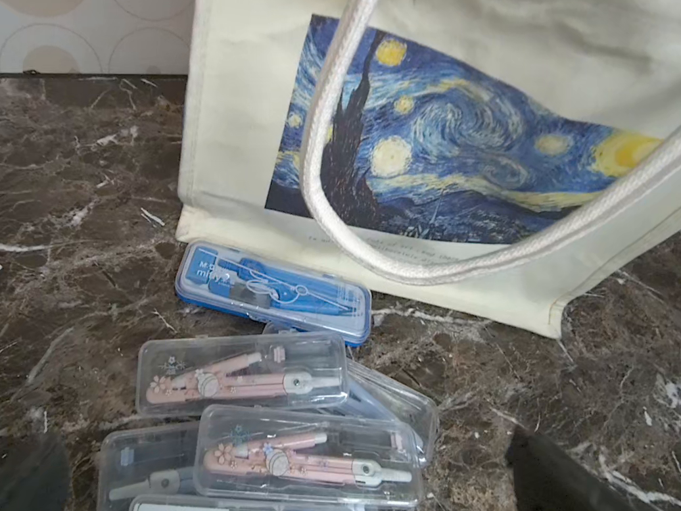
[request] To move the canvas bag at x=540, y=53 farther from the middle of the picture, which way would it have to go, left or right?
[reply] right
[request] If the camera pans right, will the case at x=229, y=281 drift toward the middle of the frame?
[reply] no
